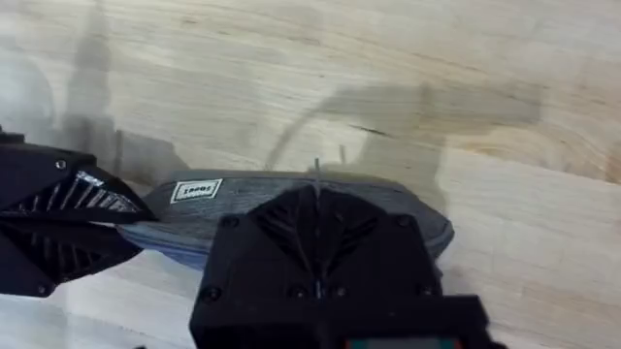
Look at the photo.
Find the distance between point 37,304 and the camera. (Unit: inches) It's roughly 13.3 inches from the lens.
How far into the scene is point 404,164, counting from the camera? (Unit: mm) That's 287 millimeters.
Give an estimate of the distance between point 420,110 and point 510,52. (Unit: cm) Close to 7.9 centimeters.
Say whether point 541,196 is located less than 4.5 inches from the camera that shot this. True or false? False
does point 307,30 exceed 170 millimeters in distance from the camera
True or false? True
